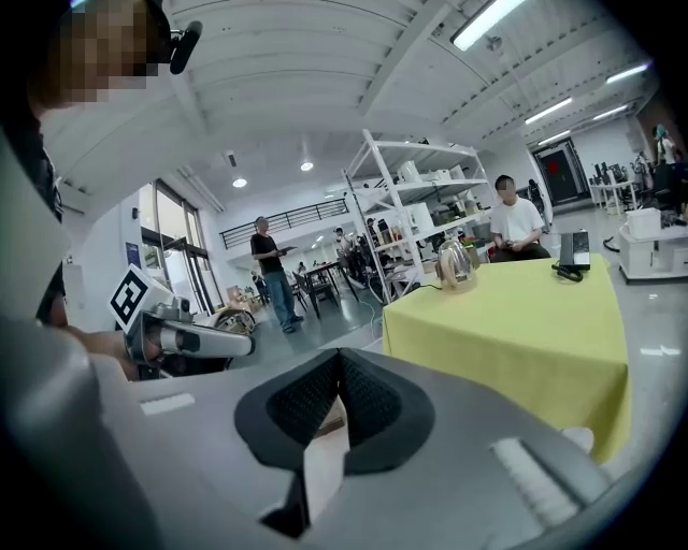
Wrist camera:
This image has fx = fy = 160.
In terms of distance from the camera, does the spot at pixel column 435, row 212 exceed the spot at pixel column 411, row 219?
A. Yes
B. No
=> A.
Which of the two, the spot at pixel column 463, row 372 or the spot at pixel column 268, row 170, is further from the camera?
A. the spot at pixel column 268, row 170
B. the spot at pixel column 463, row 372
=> A.
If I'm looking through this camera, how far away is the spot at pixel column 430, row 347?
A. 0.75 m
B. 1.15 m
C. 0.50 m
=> C.
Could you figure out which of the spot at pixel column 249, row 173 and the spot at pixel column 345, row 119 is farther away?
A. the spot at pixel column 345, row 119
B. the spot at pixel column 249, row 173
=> B.
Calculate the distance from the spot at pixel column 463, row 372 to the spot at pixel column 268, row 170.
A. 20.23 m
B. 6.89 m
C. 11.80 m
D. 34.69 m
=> B.
